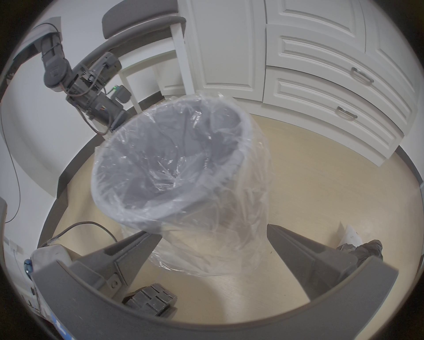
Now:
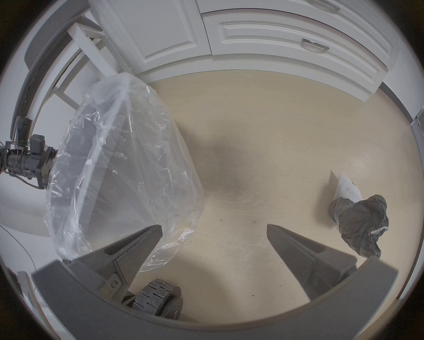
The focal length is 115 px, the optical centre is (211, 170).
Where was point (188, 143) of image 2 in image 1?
hidden
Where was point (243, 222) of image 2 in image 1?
[261, 250]
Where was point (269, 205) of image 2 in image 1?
hidden
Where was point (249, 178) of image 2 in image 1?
[274, 213]
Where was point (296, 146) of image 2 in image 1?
[315, 197]
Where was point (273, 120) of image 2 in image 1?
[301, 171]
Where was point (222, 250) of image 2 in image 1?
[234, 272]
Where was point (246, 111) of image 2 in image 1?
[280, 158]
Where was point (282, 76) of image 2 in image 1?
[314, 135]
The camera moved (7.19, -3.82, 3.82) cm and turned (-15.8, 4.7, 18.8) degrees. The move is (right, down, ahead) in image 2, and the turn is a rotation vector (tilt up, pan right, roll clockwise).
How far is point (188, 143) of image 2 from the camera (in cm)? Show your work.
Match in image 1: hidden, so can't triangulate
Depth ≈ 33.4 cm
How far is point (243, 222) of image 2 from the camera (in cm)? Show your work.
Match in image 1: (261, 250)
Lens distortion: too large to triangulate
Depth ≈ 23.6 cm
